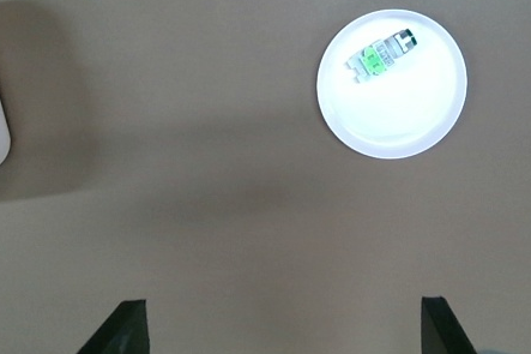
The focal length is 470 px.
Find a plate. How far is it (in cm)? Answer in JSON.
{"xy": [391, 117], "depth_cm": 59.6}
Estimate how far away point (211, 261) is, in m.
0.646
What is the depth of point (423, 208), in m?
0.621
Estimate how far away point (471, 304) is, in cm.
64.5
